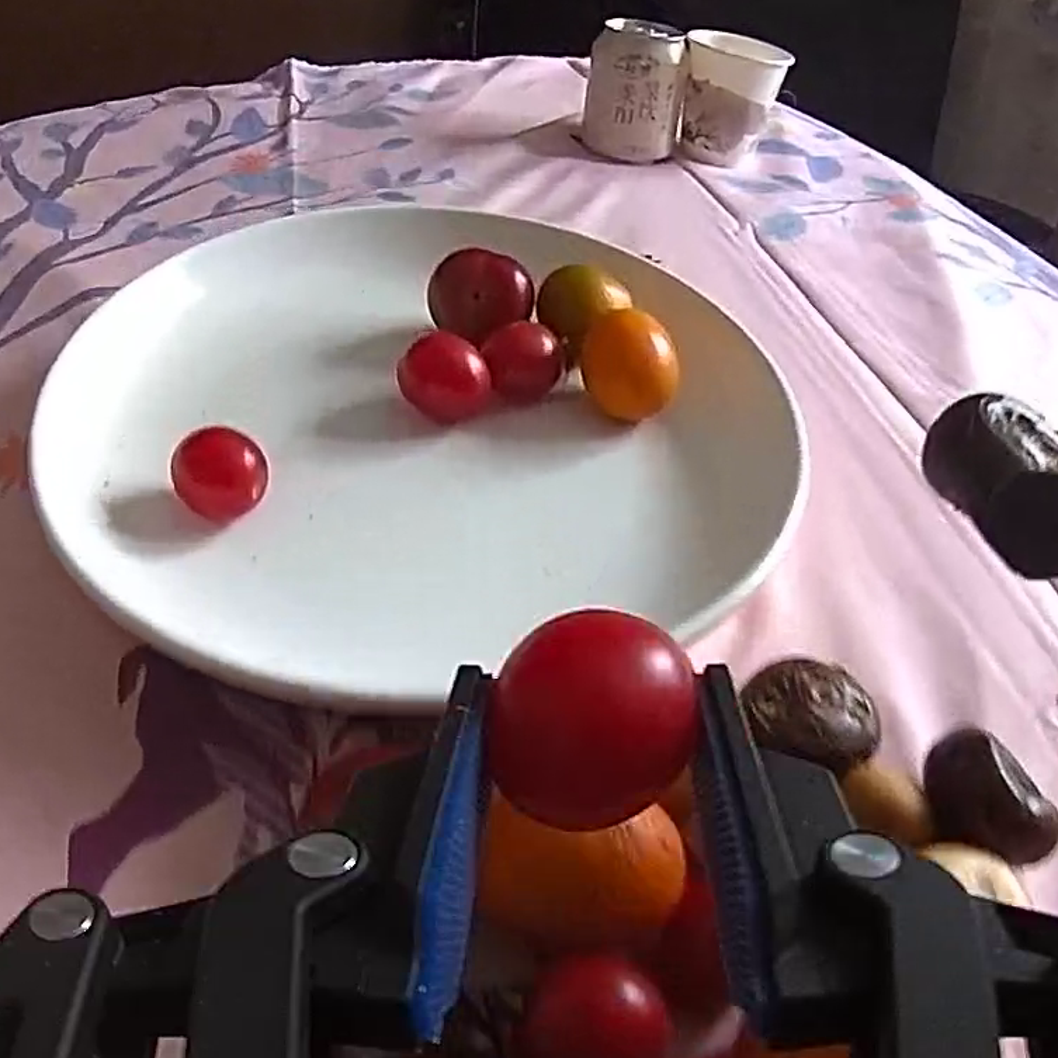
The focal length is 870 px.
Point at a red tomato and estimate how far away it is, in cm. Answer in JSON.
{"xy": [589, 720], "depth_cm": 10.5}
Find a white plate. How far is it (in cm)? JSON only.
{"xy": [402, 548], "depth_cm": 25.8}
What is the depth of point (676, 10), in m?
1.196
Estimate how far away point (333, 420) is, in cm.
29.8
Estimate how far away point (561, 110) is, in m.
0.605
